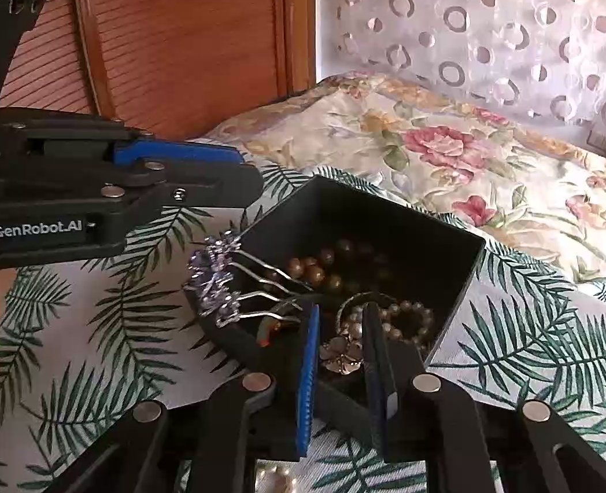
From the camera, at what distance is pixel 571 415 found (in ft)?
0.503

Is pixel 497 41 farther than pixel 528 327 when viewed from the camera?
Yes

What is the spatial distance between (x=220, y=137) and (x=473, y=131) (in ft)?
2.587

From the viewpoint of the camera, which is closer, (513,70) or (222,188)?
(222,188)

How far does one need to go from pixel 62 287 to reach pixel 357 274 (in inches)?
10.07

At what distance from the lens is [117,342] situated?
8.90 inches

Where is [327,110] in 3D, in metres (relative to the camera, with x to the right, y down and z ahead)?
(0.072, -0.422, 1.056)

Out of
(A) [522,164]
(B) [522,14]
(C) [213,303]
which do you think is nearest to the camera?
(C) [213,303]

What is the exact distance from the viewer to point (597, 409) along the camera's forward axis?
15.0 cm

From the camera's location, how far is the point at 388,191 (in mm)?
775

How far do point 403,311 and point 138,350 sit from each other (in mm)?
180

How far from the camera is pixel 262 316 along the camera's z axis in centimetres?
18.6

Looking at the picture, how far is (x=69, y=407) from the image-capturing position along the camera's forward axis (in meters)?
0.187

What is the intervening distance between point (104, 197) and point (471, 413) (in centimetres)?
10.3

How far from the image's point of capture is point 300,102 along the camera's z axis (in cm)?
111.0

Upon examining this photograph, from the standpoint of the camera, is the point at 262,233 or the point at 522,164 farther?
the point at 522,164

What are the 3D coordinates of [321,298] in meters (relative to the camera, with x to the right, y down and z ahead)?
(0.011, 0.032, 0.220)

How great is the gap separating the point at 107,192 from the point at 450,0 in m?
1.988

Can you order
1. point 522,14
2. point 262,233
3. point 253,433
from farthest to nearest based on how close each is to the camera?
1. point 522,14
2. point 262,233
3. point 253,433

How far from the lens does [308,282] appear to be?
225 millimetres

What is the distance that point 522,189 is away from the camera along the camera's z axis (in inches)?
30.73

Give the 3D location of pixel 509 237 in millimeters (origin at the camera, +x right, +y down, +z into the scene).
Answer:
(425, -14, 651)

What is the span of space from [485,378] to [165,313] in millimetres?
219
